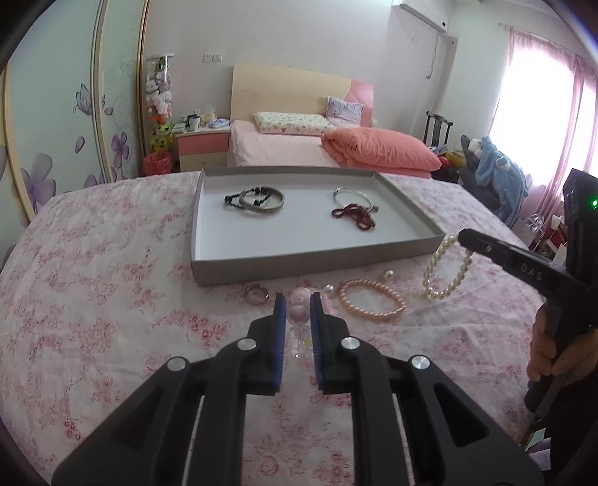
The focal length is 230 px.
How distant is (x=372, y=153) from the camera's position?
116.8cm

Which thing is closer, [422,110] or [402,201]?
[402,201]

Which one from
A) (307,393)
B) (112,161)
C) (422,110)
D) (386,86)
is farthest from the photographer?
(422,110)

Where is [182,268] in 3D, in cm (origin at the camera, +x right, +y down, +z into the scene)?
(-12.2, 2.6, 22.1)

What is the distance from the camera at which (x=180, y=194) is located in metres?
0.328

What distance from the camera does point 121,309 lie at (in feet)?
0.547

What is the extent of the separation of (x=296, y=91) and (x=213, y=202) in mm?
2075

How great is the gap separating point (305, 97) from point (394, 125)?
1.291 m

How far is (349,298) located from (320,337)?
15.2 centimetres

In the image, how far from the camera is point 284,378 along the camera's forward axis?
156 mm

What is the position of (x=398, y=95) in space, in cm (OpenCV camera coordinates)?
(122.8, -182.1, 218.8)

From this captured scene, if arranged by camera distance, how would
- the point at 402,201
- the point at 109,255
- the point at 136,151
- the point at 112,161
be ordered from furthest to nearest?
the point at 136,151
the point at 112,161
the point at 402,201
the point at 109,255

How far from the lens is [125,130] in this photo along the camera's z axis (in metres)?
1.261

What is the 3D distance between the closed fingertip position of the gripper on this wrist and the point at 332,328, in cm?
4.6

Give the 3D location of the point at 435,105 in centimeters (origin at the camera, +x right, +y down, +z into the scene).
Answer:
(190.8, -192.6, 233.9)

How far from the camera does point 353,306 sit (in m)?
0.214

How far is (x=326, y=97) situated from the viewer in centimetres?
195.9

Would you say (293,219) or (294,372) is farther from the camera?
(293,219)

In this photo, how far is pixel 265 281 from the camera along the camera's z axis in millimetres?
227

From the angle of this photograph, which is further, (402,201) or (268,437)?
(402,201)

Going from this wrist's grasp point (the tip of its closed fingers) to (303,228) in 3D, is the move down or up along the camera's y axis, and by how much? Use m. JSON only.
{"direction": "up", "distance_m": 0.055}

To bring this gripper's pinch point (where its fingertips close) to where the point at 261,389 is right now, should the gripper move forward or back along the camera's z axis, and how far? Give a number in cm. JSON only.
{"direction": "back", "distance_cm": 7.0}

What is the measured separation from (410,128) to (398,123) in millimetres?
245

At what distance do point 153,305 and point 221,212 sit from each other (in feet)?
0.532

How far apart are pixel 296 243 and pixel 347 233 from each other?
0.250 feet

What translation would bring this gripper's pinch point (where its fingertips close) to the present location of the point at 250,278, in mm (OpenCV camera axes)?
(-46, -2, 88)

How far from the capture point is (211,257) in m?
0.238
